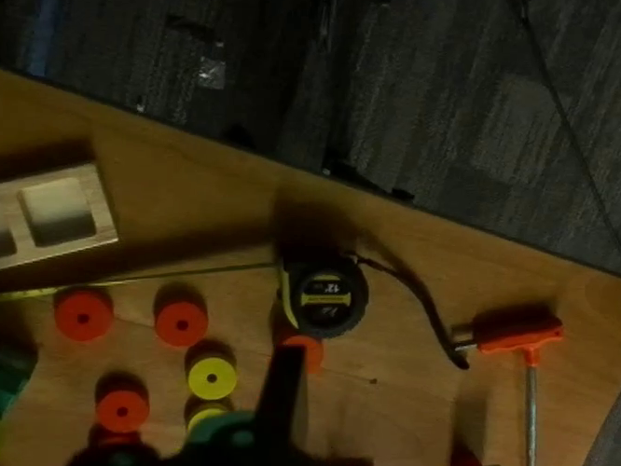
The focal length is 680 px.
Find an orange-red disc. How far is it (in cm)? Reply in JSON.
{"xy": [85, 306], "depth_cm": 46.7}
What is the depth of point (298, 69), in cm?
132.9
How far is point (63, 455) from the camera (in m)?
0.51
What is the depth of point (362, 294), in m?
0.49
